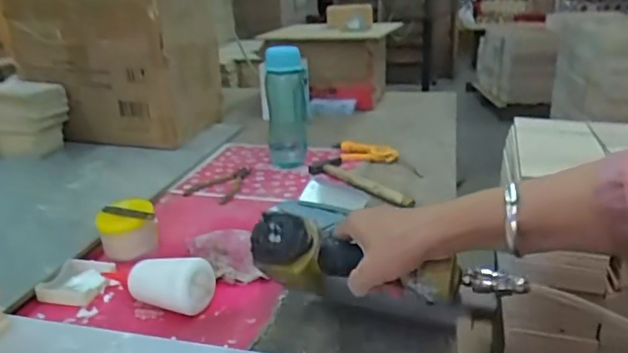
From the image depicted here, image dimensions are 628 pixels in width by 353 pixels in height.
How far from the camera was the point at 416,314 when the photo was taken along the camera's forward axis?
0.582 meters

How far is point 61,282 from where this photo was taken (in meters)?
0.694

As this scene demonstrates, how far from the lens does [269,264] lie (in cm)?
50.3

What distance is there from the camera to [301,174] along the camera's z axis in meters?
1.018

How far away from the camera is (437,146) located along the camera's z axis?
1326 mm

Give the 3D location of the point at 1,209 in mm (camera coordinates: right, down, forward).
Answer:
(-538, 57, 899)

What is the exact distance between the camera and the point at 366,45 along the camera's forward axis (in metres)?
1.408

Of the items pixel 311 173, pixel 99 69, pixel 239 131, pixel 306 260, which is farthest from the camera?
pixel 239 131

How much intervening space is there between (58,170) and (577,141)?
925mm

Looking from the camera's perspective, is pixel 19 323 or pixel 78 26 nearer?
pixel 19 323

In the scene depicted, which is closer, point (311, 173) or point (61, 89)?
point (311, 173)

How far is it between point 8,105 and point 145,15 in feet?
1.175

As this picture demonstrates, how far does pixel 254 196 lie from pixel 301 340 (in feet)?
1.330

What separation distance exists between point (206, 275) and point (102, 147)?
67.1 centimetres

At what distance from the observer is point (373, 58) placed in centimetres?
137.3

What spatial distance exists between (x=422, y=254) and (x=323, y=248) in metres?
0.104

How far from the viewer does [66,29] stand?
110.7 cm

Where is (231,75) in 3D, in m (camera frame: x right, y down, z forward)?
(-0.362, -0.447, 2.312)

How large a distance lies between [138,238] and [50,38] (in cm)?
65.9

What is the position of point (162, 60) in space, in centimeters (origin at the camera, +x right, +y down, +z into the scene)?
(-31.2, -24.0, 108.0)

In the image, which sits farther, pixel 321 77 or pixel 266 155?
pixel 321 77

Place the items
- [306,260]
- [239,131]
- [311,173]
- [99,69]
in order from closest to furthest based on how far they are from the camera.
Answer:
[306,260] < [311,173] < [99,69] < [239,131]

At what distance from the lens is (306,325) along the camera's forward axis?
23.48 inches
